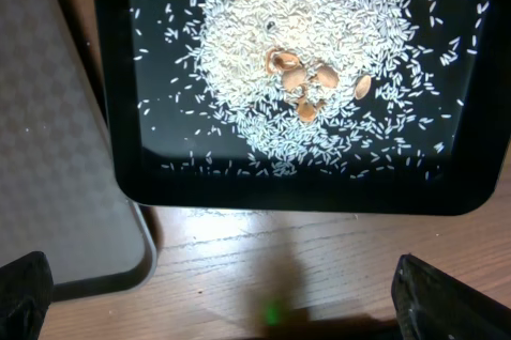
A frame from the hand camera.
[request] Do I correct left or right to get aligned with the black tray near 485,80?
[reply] Right.
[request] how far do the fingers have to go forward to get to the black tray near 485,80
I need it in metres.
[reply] 0.173 metres.
